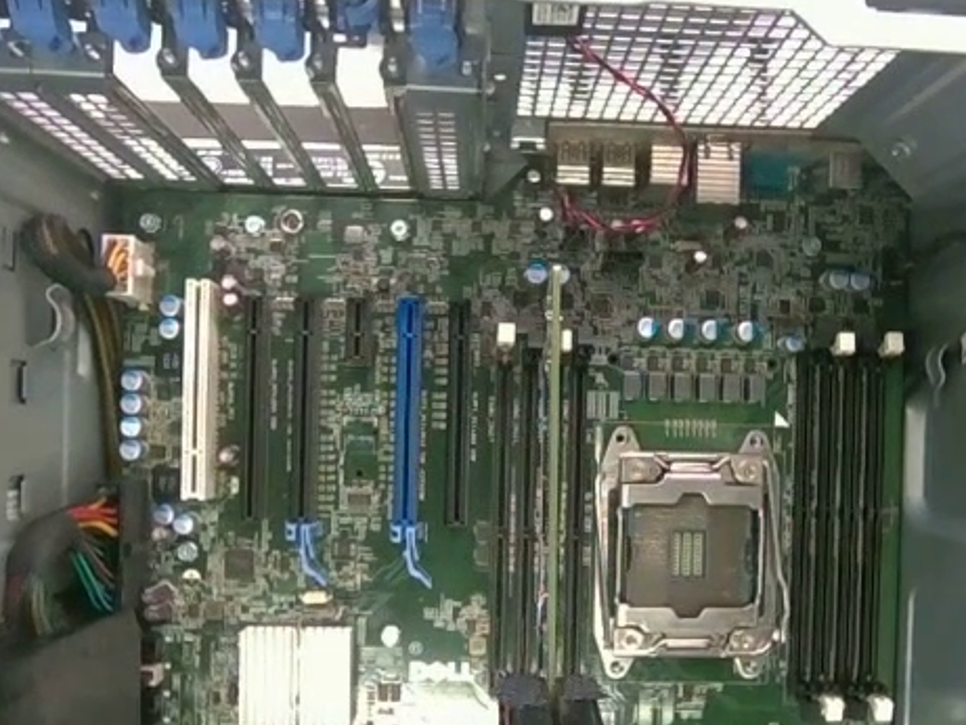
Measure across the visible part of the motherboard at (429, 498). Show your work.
Actual size ≈ 30.3 cm
Edge pixels: (155, 513), (897, 474)
Size in pixels = √((897 − 155)² + (513 − 474)²) = 743 px
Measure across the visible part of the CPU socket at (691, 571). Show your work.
Actual size ≈ 8.3 cm
Edge pixels: (691, 453), (691, 656)
Size in pixels = 656 − 453 = 203 px
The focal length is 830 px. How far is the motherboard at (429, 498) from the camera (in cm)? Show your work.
Distance from the camera = focal length × actual size / size in pixels = 830 × 30.3 / 743 = 33.8 cm
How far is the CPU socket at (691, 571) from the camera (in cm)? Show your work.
Distance from the camera = focal length × actual size / size in pixels = 830 × 8.3 / 203 = 33.9 cm
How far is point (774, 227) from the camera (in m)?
0.34
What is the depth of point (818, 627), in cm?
34.0
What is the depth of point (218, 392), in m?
0.33
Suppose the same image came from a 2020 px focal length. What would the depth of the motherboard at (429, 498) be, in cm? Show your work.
Distance from the camera = focal length × actual size / size in pixels = 2020 × 30.3 / 743 = 82.4 cm
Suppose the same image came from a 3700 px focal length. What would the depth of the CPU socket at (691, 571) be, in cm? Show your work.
Distance from the camera = focal length × actual size / size in pixels = 3700 × 8.3 / 203 = 151.3 cm
